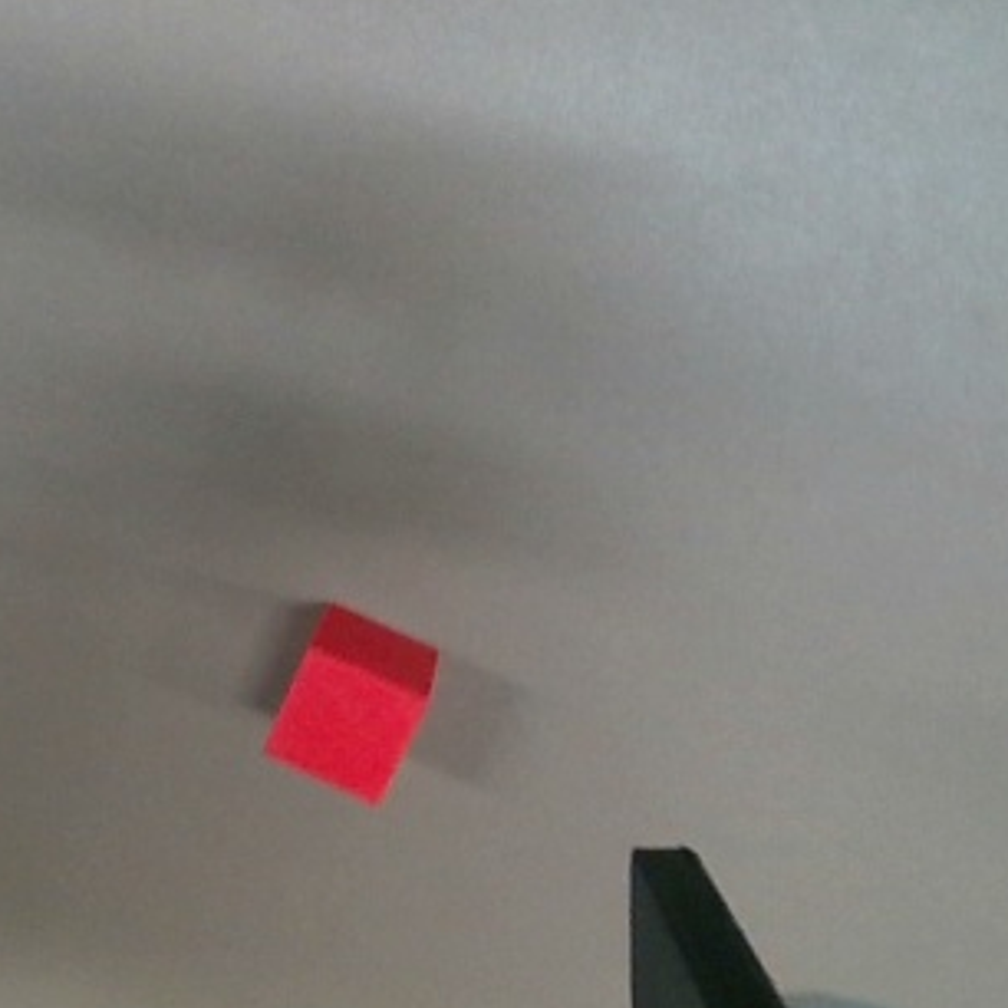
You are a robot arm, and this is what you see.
how wide is the red cube, more than 0.05 meters? (Y/N)
Answer:
N.
Guess how far the red cube is from the lens. Tell me briefly.
Answer:
Looks like 0.343 meters.
